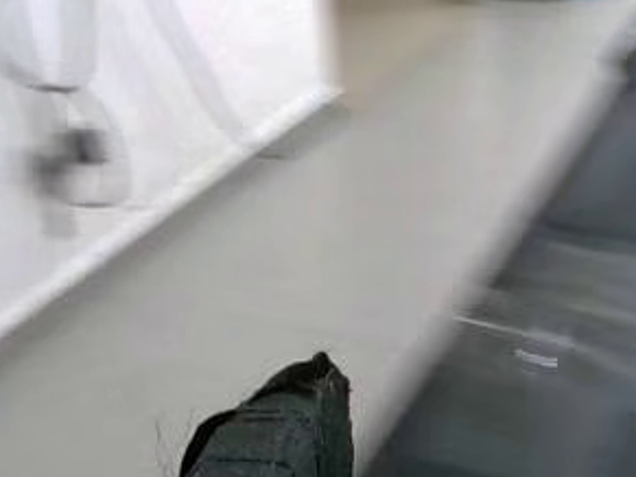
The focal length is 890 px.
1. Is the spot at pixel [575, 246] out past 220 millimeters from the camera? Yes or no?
Yes
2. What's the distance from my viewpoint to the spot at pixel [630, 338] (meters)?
About 0.270 meters
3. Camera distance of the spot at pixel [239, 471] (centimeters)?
About 7.6 centimeters
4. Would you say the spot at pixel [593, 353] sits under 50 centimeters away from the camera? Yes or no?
Yes
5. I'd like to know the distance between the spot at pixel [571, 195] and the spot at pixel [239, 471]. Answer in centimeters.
About 31.7 centimeters
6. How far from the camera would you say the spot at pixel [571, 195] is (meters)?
About 0.369 meters
